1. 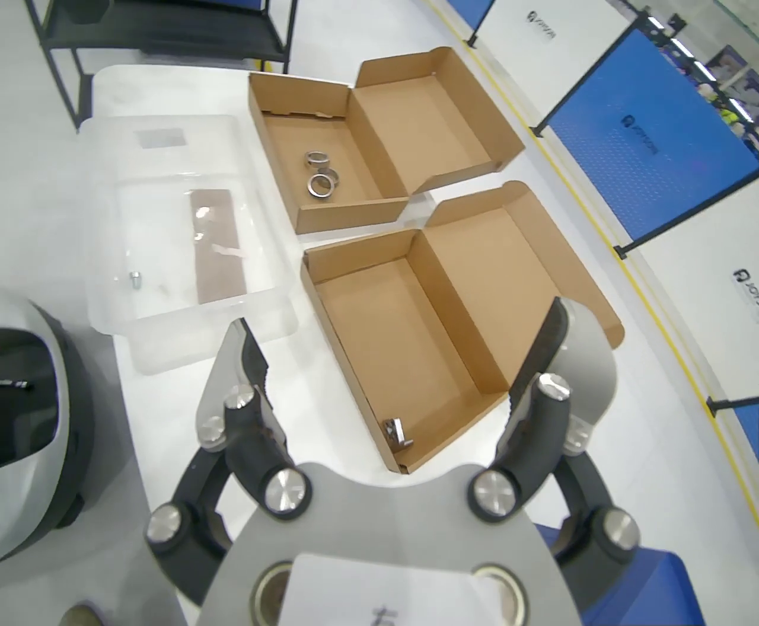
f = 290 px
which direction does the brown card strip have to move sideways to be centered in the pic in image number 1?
right
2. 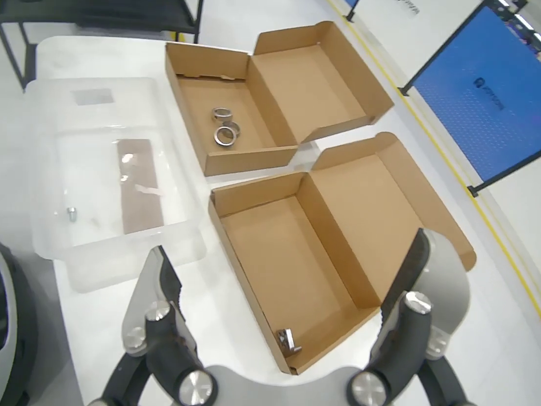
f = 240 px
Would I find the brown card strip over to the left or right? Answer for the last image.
left
